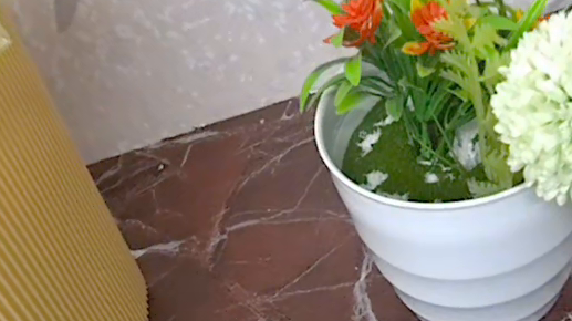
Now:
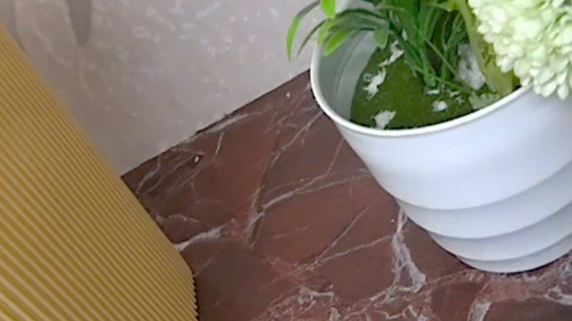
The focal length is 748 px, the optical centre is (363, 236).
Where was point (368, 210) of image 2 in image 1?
[333, 253]
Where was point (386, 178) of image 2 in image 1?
[371, 237]
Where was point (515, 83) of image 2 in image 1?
[516, 180]
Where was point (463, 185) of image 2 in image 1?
[444, 259]
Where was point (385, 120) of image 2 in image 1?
[377, 180]
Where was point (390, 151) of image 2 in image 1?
[384, 215]
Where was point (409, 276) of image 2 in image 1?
out of view
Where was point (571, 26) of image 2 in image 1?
out of view
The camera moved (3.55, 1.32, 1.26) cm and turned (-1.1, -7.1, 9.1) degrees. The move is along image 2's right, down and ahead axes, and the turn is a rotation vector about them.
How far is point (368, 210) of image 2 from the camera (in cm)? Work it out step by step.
In image 1: (333, 253)
Lens distortion: small
Corrected for the turn = (333, 253) rotated by (1.1, 7.1, -9.1) degrees = (427, 236)
Disparity in x = 427 − 368 = 59 px
Pixels from centre = 427 − 363 = 64 px
Depth = (focal length × move right − pixels from centre × move ahead) ÷ disparity = (748 × 3.55 − 64 × 1.26) ÷ 59 = (2655.4 − 80.64) ÷ 59 = 2574.76 ÷ 59 = 43.6 cm
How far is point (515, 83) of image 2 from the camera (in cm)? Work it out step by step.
In image 1: (516, 180)
Lens distortion: small, but non-square pixels can throw off triangulation
Depth by eye ≈ 27.6 cm
